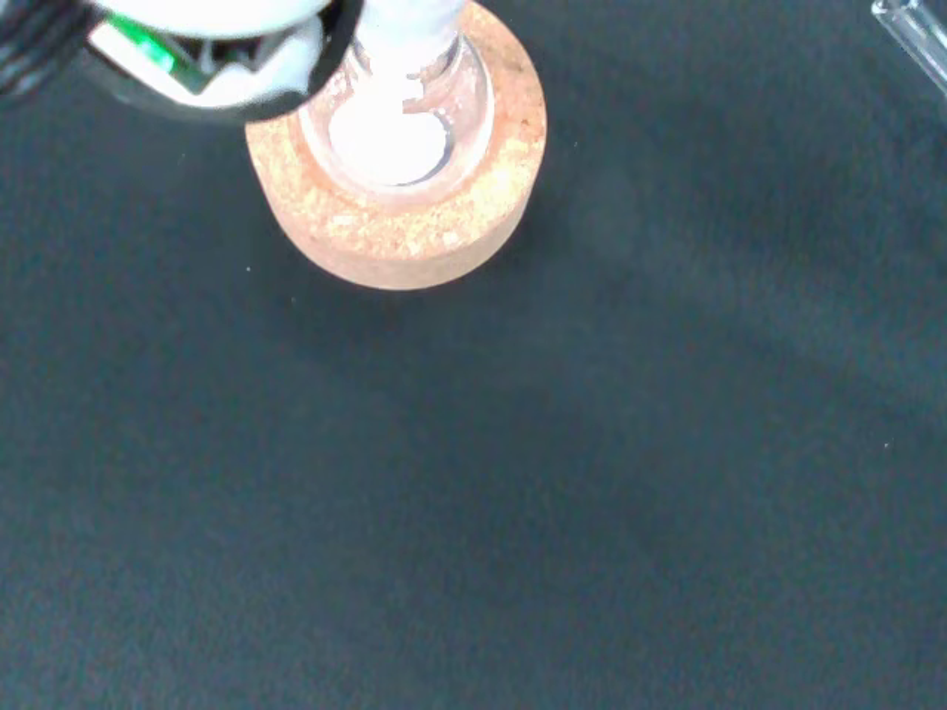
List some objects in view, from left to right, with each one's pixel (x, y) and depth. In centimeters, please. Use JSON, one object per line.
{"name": "cork ring stand", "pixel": [354, 237], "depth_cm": 23.0}
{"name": "clear glass tube", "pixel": [406, 117], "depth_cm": 22.0}

